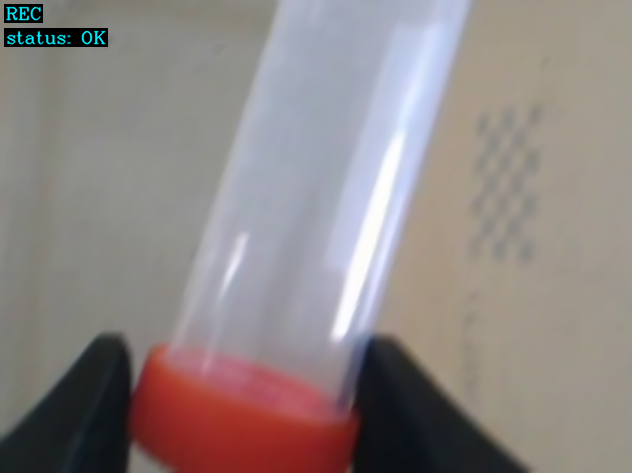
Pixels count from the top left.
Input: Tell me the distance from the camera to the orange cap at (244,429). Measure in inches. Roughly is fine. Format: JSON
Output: {"estimate_in": 4}
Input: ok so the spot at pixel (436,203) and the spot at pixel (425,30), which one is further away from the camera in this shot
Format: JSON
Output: {"estimate": "spot at pixel (436,203)"}
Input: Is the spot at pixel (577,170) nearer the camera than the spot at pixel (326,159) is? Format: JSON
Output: {"estimate": false}
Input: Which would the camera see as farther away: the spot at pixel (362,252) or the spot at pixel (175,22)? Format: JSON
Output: {"estimate": "spot at pixel (175,22)"}
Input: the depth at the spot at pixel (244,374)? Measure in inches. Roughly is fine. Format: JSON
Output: {"estimate_in": 4}
